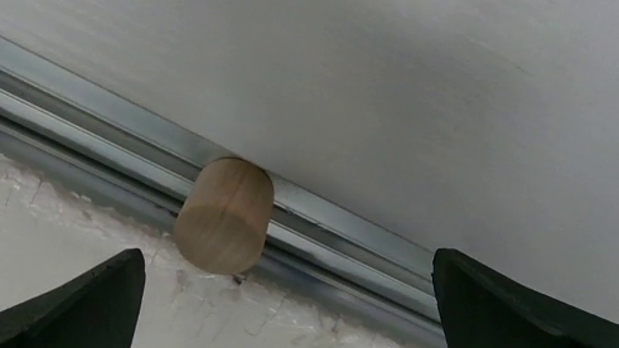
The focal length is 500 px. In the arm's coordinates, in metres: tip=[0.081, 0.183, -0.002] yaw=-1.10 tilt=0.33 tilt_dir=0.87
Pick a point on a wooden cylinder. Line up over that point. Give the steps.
Wooden cylinder: pixel (219, 227)
Going straight down, the gripper lands at: (298, 221)
Error right in the picture ≈ -0.019 m
Error up in the picture ≈ 0.012 m
Picture right, in the arm's axes = (cos(yaw), sin(yaw)) = (cos(-1.10), sin(-1.10)) = (0.454, -0.891)
Picture up, in the arm's axes = (-sin(yaw), cos(yaw)) = (0.891, 0.454)
Move = error right × picture right + error up × picture up = -0.019 × (0.454, -0.891) + 0.012 × (0.891, 0.454) = (0.002, 0.022) m
Goal = tip + move = (0.081, 0.183) + (0.002, 0.022) = (0.083, 0.205) m
Length of the move = √(0.002² + 0.022²) = 0.022 m
Lined up before the move (within 0.02 m)? 0.022 ≥ 0.02, so no
